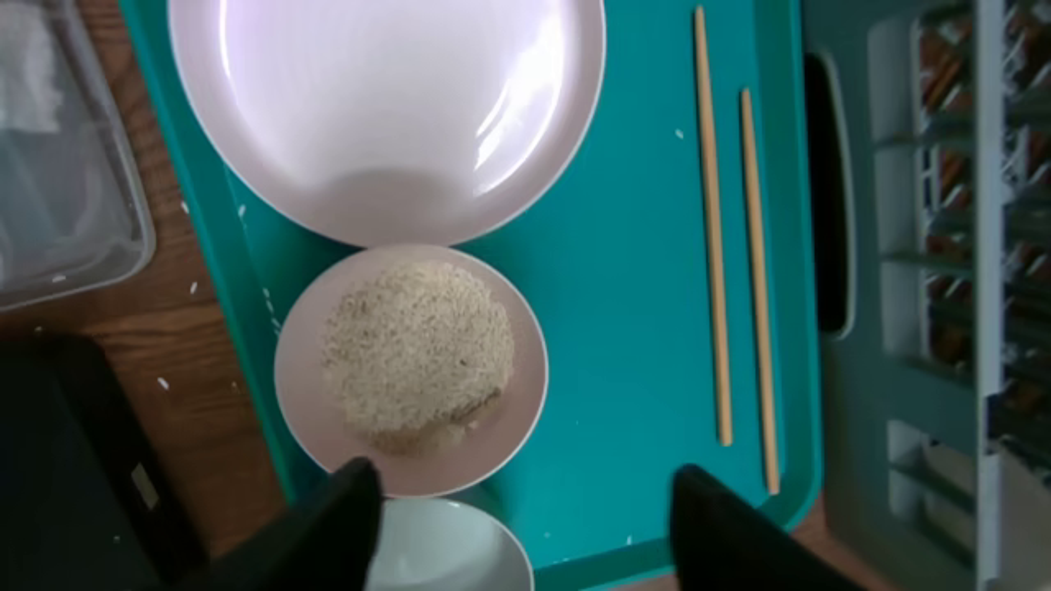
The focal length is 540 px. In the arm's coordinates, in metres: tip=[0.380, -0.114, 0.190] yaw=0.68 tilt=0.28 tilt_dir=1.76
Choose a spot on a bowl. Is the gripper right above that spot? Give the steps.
Bowl: pixel (396, 112)
Going straight down, the gripper lands at: (478, 294)
Offset right in the image ≈ -0.038 m
Offset up in the image ≈ 0.086 m
Image right, in the arm's axes = (cos(yaw), sin(yaw)) = (cos(0.68), sin(0.68)) = (0.778, 0.629)
Image up, in the arm's axes = (-sin(yaw), cos(yaw)) = (-0.629, 0.778)
Move = offset right * image right + offset up * image up = -0.038 * (0.778, 0.629) + 0.086 * (-0.629, 0.778) = (-0.084, 0.043) m
Target = tip + move = (0.380, -0.114) + (-0.084, 0.043) = (0.296, -0.071) m
Length of the move = sqrt((-0.084)^2 + 0.043^2) = 0.094 m
Lined up (within 0.02 m)? 0.094 >= 0.02, so no
